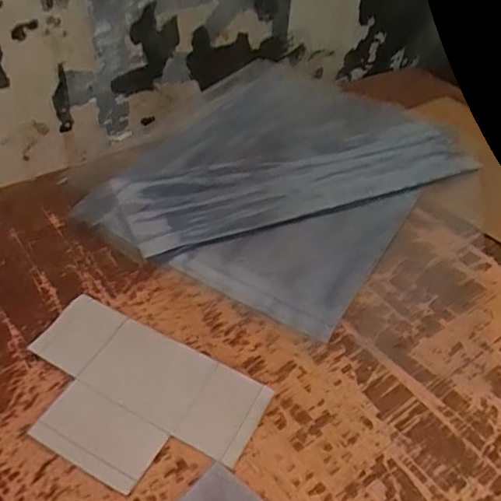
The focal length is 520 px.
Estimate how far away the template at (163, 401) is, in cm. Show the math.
Edges: (27, 346), (241, 455)
Real size: about 16.2 cm
Size in pixels = sqrt((241 - 27)^2 + (455 - 346)^2) = 240 px
Depth = focal length * real size / size in pixels = 520 * 16.2 / 240 = 35.1 cm
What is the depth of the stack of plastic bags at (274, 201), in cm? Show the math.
Edges: (74, 216), (477, 165)
Real size: about 42.9 cm
Size in pixels = sqrt((477 - 74)^2 + (216 - 165)^2) = 406 px
Depth = focal length * real size / size in pixels = 520 * 42.9 / 406 = 54.9 cm
